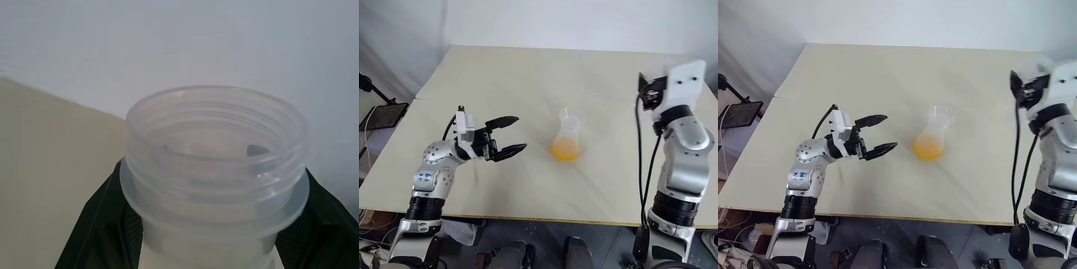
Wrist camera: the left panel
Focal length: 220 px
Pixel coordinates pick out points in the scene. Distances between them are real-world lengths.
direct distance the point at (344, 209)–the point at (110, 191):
7 centimetres
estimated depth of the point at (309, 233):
6 centimetres
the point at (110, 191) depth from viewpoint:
7 centimetres
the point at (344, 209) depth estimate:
7 centimetres
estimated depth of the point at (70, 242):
6 centimetres
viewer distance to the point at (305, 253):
6 centimetres
